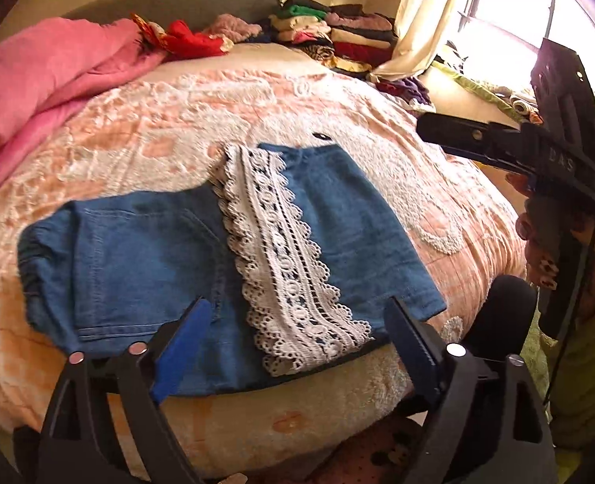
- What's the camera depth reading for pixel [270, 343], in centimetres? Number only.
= 14.0
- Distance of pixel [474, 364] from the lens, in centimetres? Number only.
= 5.6
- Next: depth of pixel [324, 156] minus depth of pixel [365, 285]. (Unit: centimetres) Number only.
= 8.1
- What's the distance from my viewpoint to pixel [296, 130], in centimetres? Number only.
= 34.5
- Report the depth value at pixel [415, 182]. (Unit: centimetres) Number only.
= 31.4
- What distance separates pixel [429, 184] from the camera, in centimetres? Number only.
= 32.7
